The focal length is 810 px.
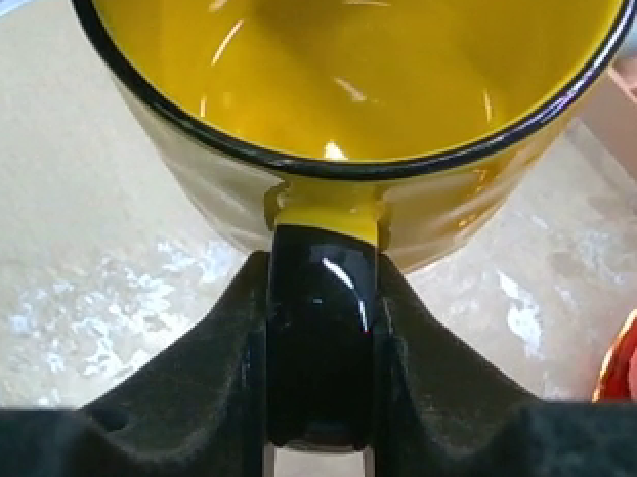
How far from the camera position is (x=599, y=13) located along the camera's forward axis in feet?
0.410

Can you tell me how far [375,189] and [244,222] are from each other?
36mm

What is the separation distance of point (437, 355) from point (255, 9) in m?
0.108

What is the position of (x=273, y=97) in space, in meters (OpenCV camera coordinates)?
(-0.010, -0.031, 0.177)

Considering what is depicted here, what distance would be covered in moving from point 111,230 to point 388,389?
30.1 cm

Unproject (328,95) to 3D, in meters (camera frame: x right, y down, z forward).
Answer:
(0.002, -0.032, 0.179)

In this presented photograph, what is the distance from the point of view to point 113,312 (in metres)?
0.360

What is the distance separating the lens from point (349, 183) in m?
0.113

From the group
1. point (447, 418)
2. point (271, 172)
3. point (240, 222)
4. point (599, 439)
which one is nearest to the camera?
point (599, 439)

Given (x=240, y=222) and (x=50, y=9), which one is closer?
(x=240, y=222)

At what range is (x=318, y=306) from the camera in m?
0.115

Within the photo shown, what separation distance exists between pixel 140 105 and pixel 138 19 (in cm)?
3.3

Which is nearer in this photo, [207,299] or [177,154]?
[177,154]

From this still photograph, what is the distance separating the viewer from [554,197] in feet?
1.263

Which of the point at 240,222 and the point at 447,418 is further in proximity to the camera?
the point at 240,222

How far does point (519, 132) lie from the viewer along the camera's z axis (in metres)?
0.113

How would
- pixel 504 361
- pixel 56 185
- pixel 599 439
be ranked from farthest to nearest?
pixel 56 185 → pixel 504 361 → pixel 599 439

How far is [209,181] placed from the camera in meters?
0.128

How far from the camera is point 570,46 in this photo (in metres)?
0.137

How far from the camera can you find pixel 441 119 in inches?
6.92

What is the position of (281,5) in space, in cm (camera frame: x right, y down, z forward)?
(-0.8, -5.3, 17.9)

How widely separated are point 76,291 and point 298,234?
0.876 feet

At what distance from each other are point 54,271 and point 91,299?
0.023 meters
